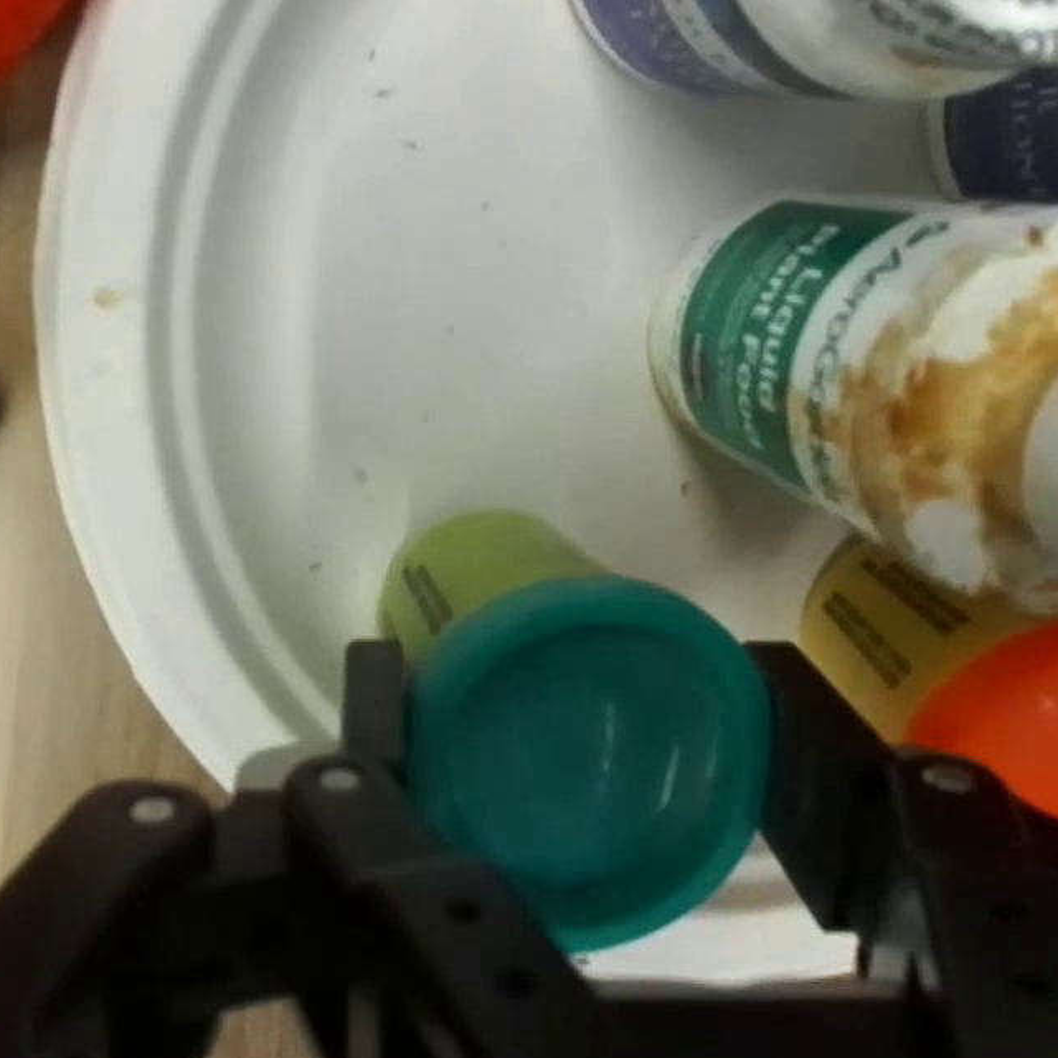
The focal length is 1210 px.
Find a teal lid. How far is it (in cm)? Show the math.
Pixel: (588, 756)
Endpoints: (459, 621), (732, 867)
Apparent span = sqrt((732 - 459)^2 + (867 - 621)^2) = 367 px
Real span: about 4.7 cm
Depth = focal length * real span / apparent span = 1210 * 4.7 / 367 = 15.5 cm
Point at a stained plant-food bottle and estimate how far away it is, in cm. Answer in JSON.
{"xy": [943, 378], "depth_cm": 11.7}
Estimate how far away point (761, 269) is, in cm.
15.6
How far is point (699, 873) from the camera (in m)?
0.153
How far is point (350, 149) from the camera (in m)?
0.177
